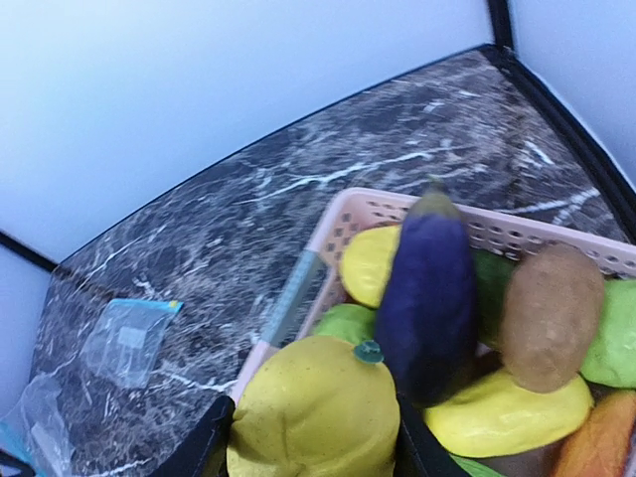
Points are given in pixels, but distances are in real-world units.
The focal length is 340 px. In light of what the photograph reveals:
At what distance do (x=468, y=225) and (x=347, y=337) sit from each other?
0.120 m

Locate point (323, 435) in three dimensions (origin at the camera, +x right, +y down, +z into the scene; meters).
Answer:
(0.003, 0.043, 0.066)

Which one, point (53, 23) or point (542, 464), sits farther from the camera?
point (53, 23)

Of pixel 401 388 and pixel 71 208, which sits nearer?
pixel 401 388

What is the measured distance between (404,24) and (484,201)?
0.996 feet

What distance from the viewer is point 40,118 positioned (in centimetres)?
45.6

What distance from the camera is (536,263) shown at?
0.169 metres

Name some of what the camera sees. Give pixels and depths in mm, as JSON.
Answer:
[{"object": "brown potato", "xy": [552, 314], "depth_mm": 146}, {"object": "round yellow fruit", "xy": [314, 412], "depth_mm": 67}, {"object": "purple eggplant", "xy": [429, 293], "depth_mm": 189}]

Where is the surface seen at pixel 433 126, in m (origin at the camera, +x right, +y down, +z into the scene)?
(0.153, -0.138, 0.384)

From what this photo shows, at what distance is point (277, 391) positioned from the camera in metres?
0.070

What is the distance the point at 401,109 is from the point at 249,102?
24.1cm

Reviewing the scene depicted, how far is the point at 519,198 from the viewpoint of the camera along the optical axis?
0.950 feet

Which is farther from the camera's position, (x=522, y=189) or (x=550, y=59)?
(x=550, y=59)

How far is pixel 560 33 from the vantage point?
0.286 m

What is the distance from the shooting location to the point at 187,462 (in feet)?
0.194

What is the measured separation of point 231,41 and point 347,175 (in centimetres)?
26.1

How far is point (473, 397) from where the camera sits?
185 mm

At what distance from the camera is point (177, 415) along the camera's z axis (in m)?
0.349
